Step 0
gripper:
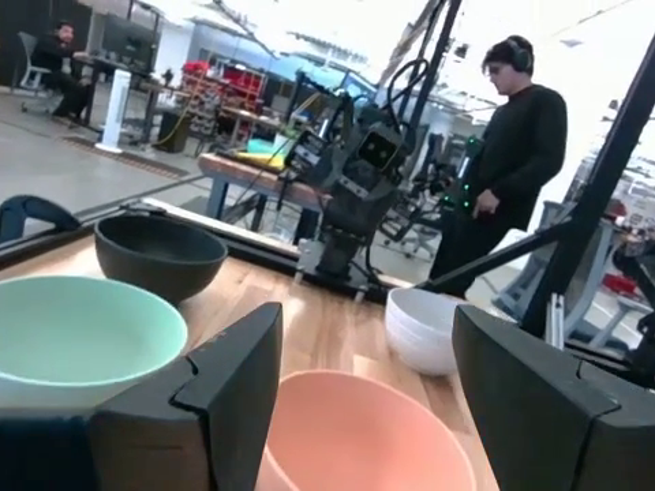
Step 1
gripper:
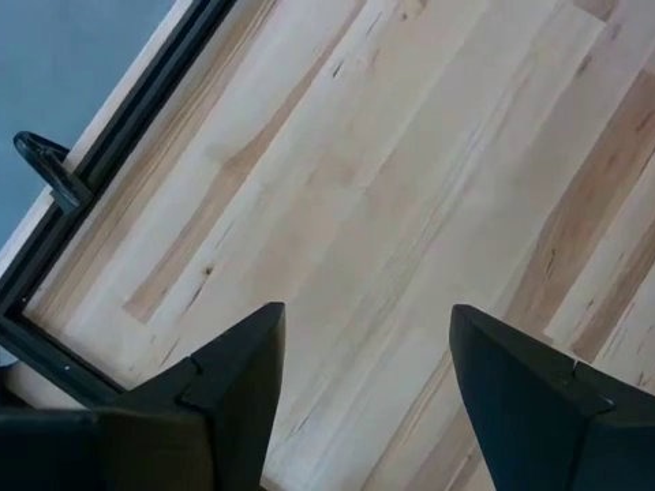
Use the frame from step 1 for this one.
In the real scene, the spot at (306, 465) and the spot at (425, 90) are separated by 0.32 meters, point to point.
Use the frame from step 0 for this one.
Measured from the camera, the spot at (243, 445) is 0.07 meters away.
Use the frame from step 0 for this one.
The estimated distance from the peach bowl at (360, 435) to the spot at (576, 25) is 4.79 meters.
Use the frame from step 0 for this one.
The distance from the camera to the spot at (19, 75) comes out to 4.44 meters.
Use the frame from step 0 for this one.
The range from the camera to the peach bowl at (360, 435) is 0.35 meters.
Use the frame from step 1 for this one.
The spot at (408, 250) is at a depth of 0.36 meters.
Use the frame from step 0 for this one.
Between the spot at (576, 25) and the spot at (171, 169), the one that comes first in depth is the spot at (576, 25).
